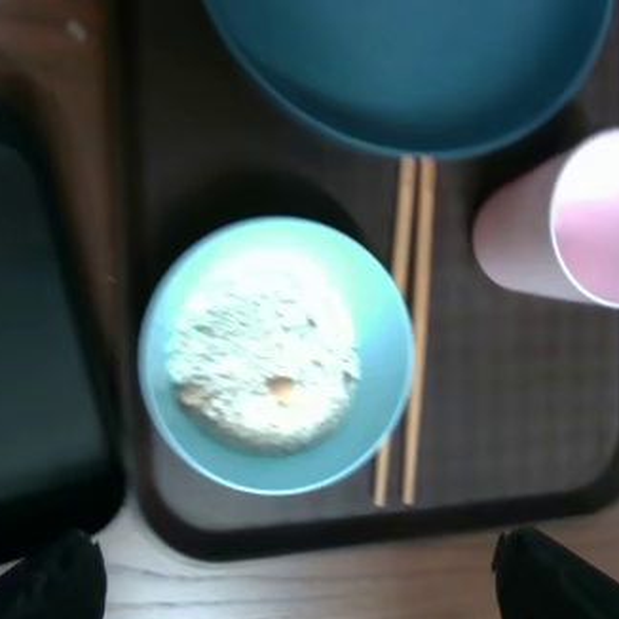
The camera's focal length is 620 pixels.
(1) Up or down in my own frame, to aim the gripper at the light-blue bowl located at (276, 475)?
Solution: down
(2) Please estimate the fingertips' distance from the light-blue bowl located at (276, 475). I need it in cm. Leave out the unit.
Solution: 19.5
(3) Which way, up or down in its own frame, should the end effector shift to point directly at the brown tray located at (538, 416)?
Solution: down
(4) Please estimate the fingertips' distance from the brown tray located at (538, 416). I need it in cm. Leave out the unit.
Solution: 29.7
